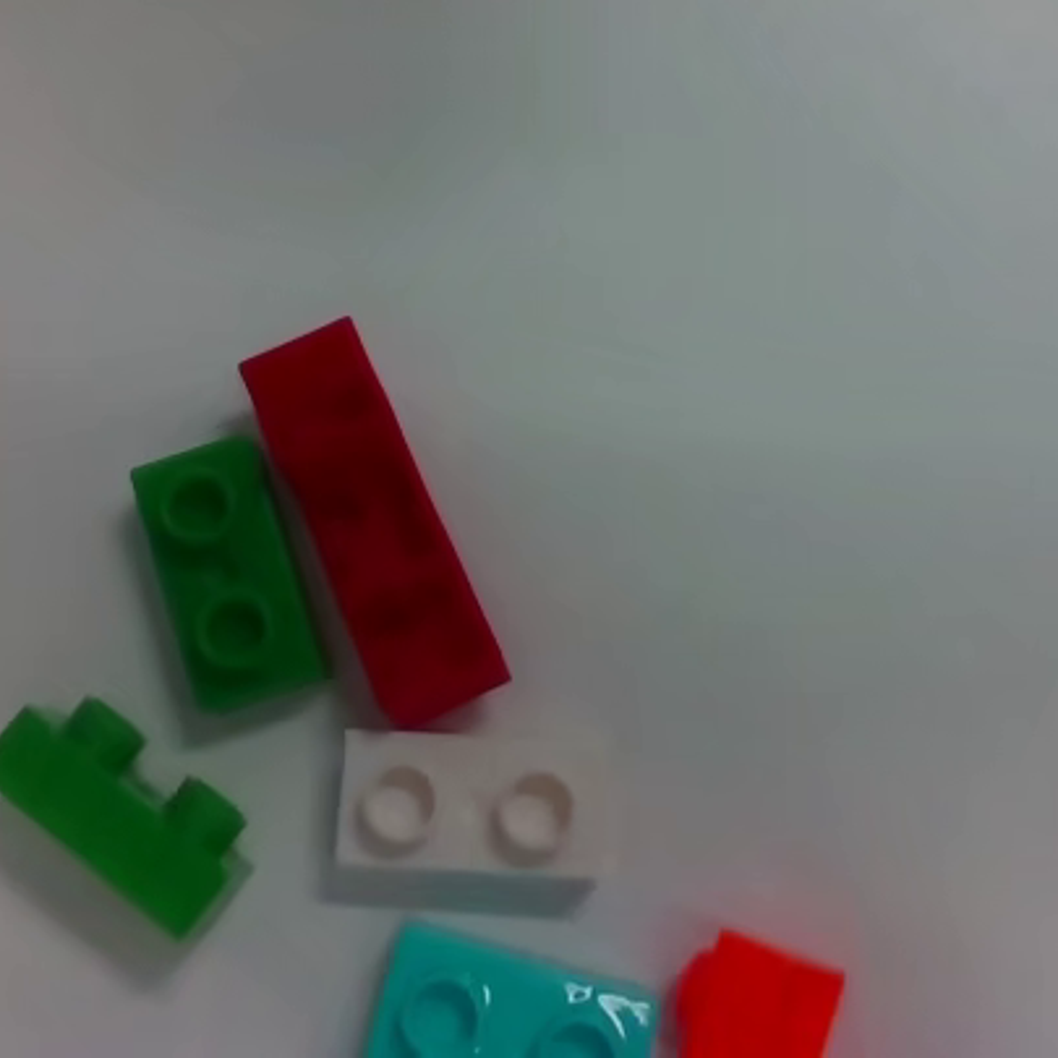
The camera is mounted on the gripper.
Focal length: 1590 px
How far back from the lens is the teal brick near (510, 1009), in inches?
Looks like 7.0 inches.

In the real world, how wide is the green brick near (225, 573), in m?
It measures about 0.016 meters.

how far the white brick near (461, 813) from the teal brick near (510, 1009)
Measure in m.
Around 0.022 meters.

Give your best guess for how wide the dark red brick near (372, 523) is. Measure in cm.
Around 1.4 centimeters, I'd say.

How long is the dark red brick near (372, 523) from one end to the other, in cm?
Roughly 4.8 centimeters at its longest.

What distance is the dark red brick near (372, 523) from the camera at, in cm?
I'd say 18.8 centimeters.

